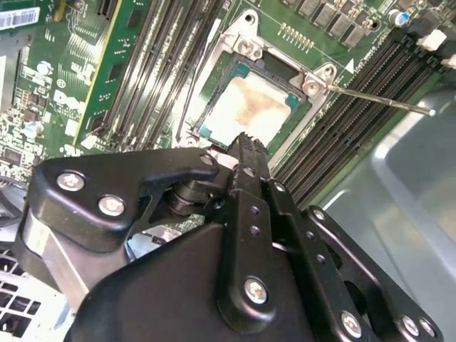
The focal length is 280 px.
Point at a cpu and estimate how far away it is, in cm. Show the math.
Location: (249, 107)
Edge pixels: (228, 144), (270, 83)
Apparent size = √((270 − 228)² + (144 − 83)²) = 74 px
Real size ≈ 4.7 cm
Depth = focal length × real size ÷ apparent size = 280 × 4.7 ÷ 74 = 17.8 cm
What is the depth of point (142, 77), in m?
0.168
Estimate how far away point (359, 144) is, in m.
0.193
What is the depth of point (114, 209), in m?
0.069
